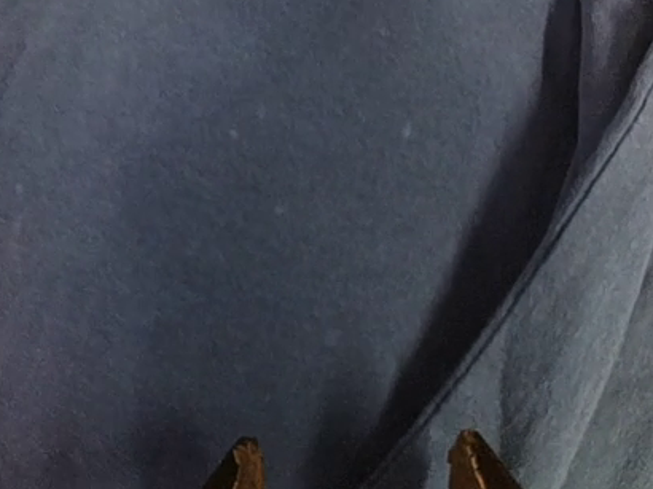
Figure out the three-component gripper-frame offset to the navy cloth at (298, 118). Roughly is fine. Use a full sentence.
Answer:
The move that takes the tool tip to the navy cloth, in its own frame, is 1 centimetre left, 4 centimetres up and 6 centimetres forward.
